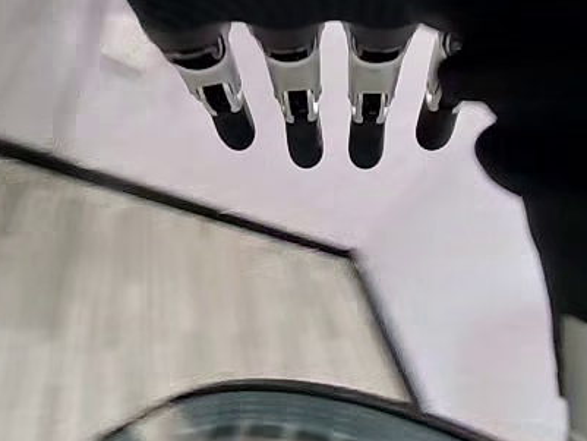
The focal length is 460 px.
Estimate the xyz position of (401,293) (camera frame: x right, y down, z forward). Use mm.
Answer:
(276, 186, 1129)

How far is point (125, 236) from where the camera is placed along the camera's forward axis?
958 millimetres

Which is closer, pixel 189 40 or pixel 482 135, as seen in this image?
pixel 482 135

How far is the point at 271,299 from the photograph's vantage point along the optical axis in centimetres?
105.4

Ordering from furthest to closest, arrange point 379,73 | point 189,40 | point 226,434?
1. point 226,434
2. point 379,73
3. point 189,40

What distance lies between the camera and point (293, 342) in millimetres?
993

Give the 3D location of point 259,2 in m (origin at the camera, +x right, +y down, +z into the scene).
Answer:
(-0.006, -0.039, 0.084)

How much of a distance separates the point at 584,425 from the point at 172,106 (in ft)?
3.18

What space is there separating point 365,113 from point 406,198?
3.591ft

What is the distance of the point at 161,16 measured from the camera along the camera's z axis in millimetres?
96

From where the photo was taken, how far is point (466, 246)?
40.09 inches

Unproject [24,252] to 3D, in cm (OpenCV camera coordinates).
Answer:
(-43.7, 5.4, 80.9)

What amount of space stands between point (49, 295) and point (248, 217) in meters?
0.51

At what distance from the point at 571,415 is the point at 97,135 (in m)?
1.02

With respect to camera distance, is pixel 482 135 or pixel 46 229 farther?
pixel 46 229

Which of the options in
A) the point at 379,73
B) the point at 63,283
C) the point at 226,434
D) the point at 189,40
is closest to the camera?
the point at 189,40

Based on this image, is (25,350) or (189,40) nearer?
(189,40)

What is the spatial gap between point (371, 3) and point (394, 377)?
108.4 cm

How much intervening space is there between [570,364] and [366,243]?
124.0 centimetres

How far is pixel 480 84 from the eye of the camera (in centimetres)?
6.3

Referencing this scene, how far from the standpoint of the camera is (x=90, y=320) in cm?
78.2

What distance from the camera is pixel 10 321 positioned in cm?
71.5

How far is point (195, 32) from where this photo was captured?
0.10m
